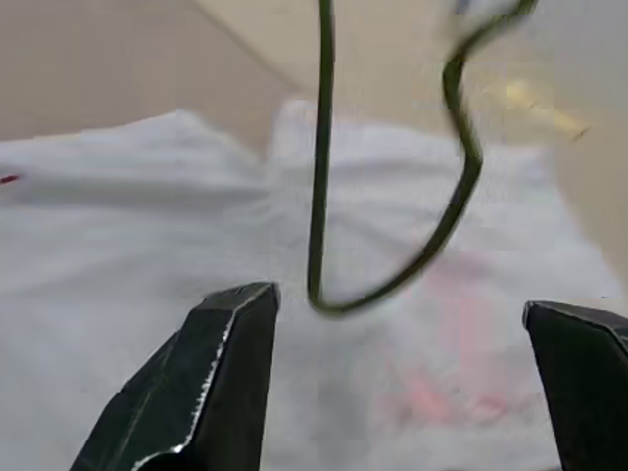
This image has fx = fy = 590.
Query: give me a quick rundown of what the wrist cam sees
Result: Two dark gripper fingers come in from the bottom corners, over a rumpled white cloth-like sheet with faded pink-red marks. A thin cord or wire loops down from the top into the middle of the view. The surface behind is beige and blurry, with a yellowish patch at upper right.
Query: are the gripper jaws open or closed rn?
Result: Open
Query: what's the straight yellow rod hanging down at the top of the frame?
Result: It's dark green and bent, not straight yellow.
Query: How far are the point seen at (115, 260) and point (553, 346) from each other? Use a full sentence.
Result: The real-world distance between the point seen at (115, 260) and point (553, 346) is approximately 29.1 cm.
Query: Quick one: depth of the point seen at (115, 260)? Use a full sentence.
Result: The estimated depth of the point seen at (115, 260) from the camera is 34.0 cm.
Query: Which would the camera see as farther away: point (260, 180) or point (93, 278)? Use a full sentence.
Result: Of the pair point (260, 180) and point (93, 278), the one farther out is point (260, 180).
